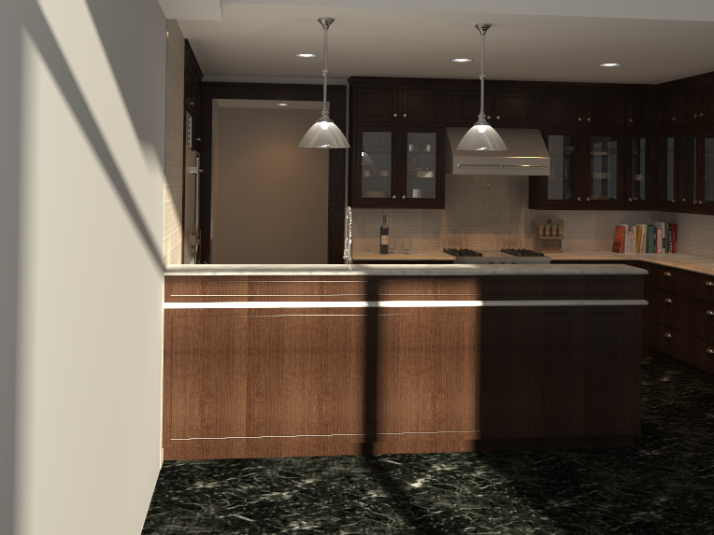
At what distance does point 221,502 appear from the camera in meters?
4.25

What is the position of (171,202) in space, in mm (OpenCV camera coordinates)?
(-1118, -394, 4954)

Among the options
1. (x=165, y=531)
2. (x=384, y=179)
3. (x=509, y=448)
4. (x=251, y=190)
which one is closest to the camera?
(x=165, y=531)

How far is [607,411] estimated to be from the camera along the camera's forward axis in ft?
16.7

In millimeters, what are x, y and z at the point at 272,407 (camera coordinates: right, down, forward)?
(-482, 790, 4822)

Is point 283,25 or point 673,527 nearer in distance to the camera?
point 673,527

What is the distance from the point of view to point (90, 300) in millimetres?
2461

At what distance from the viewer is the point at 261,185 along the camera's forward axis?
450 inches

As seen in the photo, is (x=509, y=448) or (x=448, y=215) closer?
(x=509, y=448)

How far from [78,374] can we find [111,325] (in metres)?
0.56

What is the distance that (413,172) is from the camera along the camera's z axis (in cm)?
782

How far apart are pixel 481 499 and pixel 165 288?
6.64 ft

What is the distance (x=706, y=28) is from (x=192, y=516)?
4.12 m

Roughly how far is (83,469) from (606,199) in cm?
663

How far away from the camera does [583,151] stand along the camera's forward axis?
26.3 feet

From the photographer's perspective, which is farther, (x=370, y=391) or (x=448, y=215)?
(x=448, y=215)

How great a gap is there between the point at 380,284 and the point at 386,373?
0.52m

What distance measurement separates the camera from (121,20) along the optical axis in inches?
113

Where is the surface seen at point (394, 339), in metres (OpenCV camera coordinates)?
(0.22, 0.41, 4.87)

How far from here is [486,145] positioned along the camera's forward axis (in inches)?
195

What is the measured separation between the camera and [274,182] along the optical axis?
11.5 m

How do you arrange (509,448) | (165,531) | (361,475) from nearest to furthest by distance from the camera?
(165,531) < (361,475) < (509,448)

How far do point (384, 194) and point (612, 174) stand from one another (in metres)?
2.28
